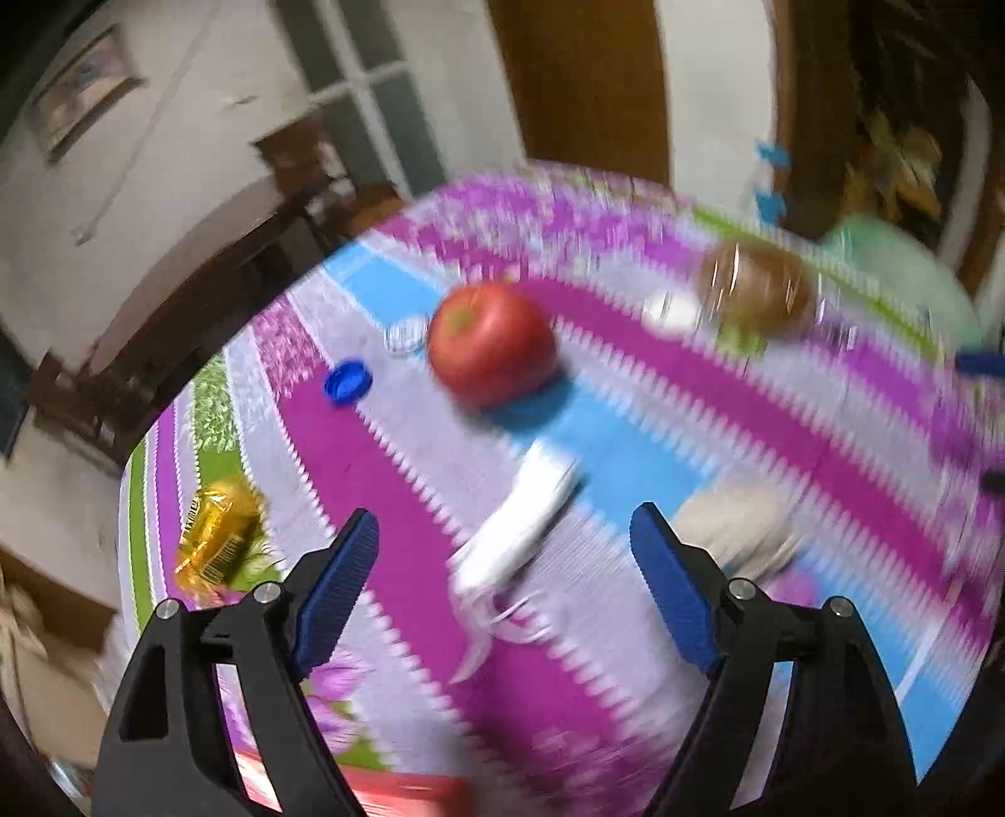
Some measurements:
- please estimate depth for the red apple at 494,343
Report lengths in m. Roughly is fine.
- 0.20 m
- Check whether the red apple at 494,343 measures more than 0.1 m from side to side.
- no
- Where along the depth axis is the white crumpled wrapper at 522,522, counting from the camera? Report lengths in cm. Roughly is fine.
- 18 cm
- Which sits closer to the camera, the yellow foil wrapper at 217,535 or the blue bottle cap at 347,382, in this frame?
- the yellow foil wrapper
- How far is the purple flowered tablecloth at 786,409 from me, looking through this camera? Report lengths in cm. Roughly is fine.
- 20 cm
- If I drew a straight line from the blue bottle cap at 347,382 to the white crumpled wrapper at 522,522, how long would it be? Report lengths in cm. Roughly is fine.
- 19 cm
